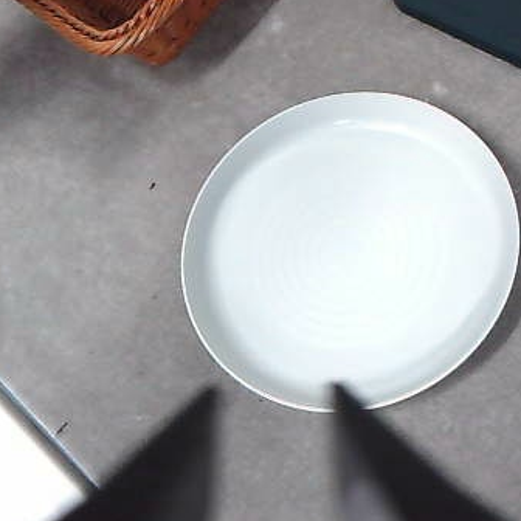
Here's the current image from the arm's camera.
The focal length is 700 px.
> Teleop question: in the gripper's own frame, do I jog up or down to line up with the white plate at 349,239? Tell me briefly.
Shift down.
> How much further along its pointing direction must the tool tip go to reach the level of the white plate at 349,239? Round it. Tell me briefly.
Estimated 10 inches.
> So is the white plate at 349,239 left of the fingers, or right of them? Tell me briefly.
The answer is right.
